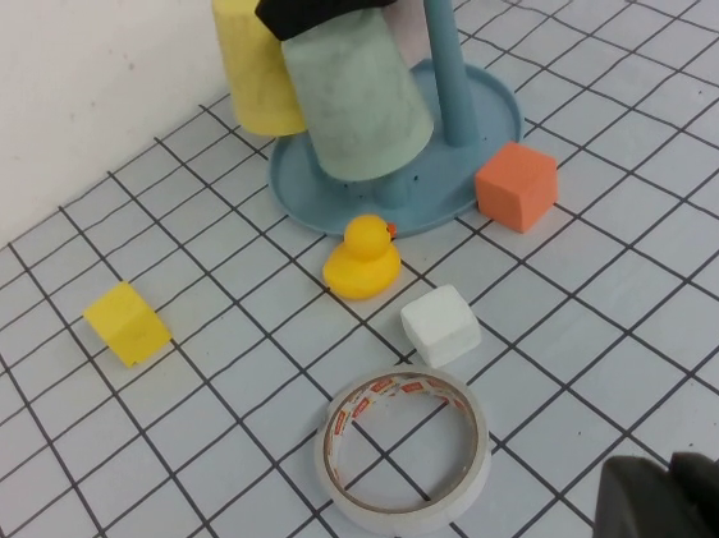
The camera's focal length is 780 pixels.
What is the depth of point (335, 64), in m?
0.433
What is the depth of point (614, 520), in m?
0.105
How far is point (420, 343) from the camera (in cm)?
43.3
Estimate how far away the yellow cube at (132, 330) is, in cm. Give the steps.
True size ≈ 4.7 cm
Endpoints: (104, 297), (152, 353)
Size in pixels = √((152 - 104)² + (353 - 297)²) = 74 px
Depth = focal length × true size / size in pixels = 780 × 4.7 / 74 = 49.5 cm
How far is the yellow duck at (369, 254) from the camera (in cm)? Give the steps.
True size ≈ 5.2 cm
Endpoints: (345, 296), (388, 223)
Size in pixels = √((388 - 345)² + (296 - 223)²) = 85 px
Depth = focal length × true size / size in pixels = 780 × 5.2 / 85 = 47.7 cm
